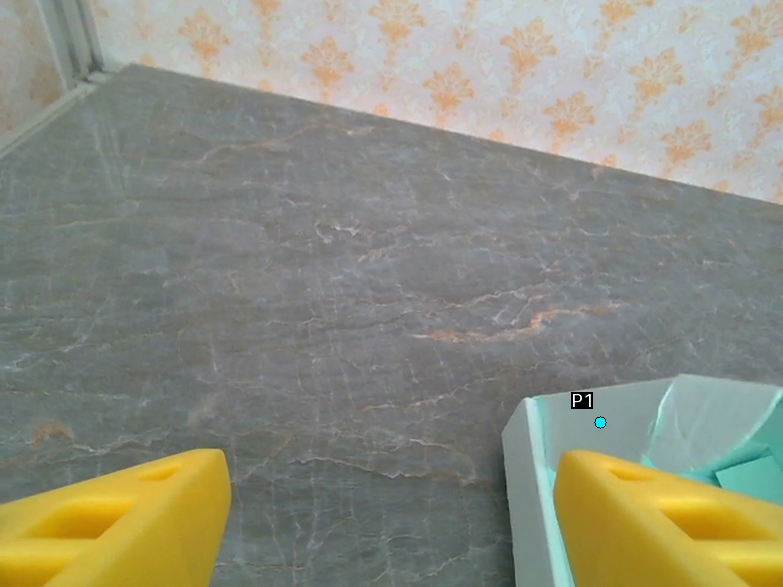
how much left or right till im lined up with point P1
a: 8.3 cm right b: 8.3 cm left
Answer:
a
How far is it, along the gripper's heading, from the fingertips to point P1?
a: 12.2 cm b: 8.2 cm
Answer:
b
